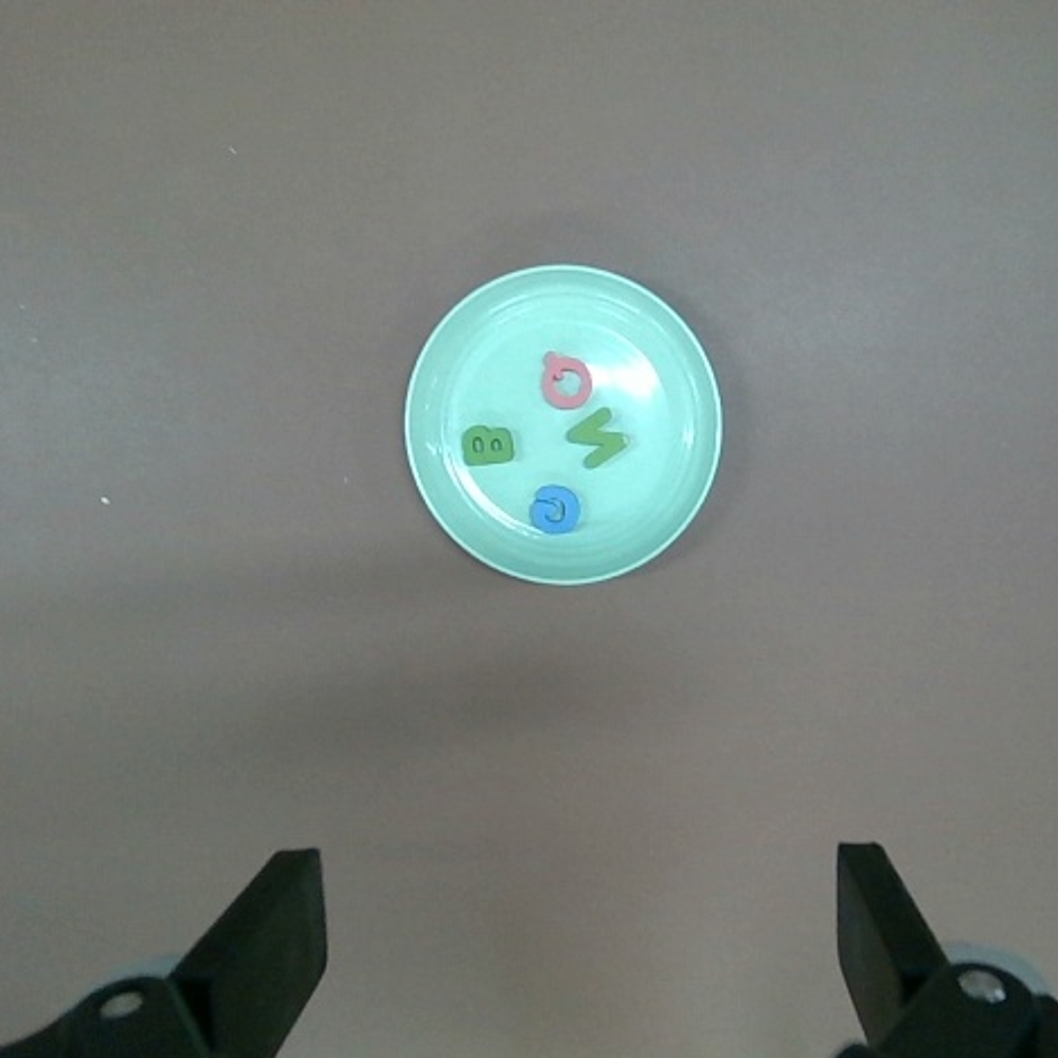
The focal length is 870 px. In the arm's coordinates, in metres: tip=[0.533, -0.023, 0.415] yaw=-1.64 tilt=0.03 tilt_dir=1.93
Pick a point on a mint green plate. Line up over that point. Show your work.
Mint green plate: pixel (566, 410)
Spot straight below the gripper: (630, 556)
Offset right in the image: about -0.042 m
Offset up in the image: about 0.094 m
Image right, in the arm's axes = (cos(yaw), sin(yaw)) = (cos(-1.64), sin(-1.64)) = (-0.069, -0.998)
Image up, in the arm's axes = (-sin(yaw), cos(yaw)) = (0.998, -0.069)
Move = offset right * image right + offset up * image up = -0.042 * (-0.069, -0.998) + 0.094 * (0.998, -0.069) = (0.097, 0.035) m
Goal = tip + move = (0.533, -0.023) + (0.097, 0.035) = (0.630, 0.012) m
Distance to move = sqrt(0.097^2 + 0.035^2) = 0.103 m
Lined up already (within 0.02 m)? 0.103 >= 0.02, so no
